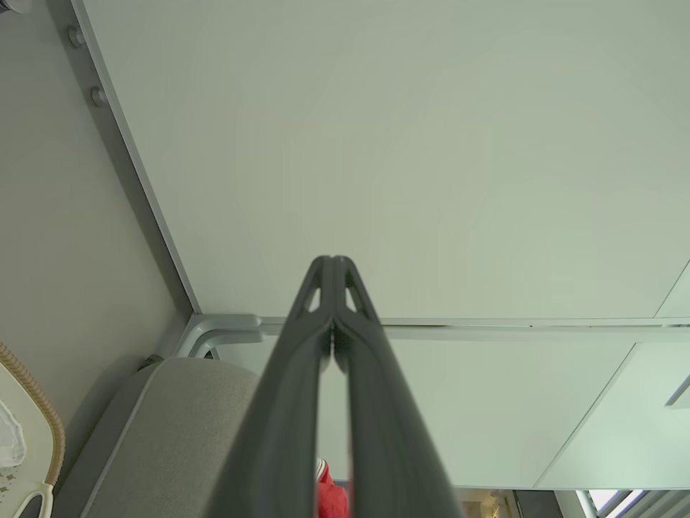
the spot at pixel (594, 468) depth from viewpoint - 128.0 centimeters
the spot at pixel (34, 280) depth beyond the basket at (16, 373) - 16.9 centimeters
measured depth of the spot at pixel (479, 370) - 101.6 centimeters
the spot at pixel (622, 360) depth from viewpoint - 97.3 centimeters
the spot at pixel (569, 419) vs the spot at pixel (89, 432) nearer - the spot at pixel (89, 432)
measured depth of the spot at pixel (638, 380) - 101.2 centimeters
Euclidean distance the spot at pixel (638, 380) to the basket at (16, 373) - 137.1 centimeters
